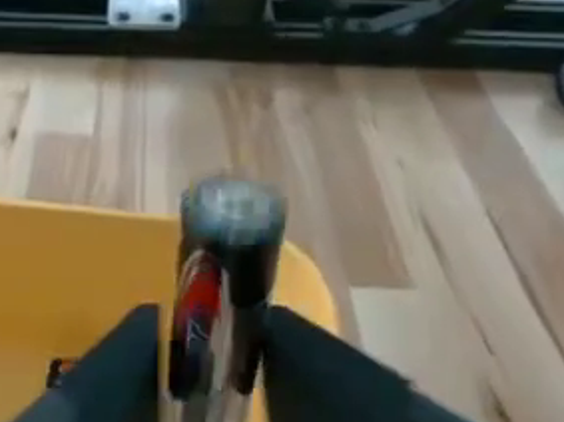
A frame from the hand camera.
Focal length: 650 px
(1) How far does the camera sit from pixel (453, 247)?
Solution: 35.4 cm
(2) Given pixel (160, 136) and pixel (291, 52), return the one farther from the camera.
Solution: pixel (291, 52)
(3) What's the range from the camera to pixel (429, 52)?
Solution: 47.7 cm
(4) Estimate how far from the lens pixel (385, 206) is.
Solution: 36.9 cm
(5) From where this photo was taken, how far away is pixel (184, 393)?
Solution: 9.4 cm
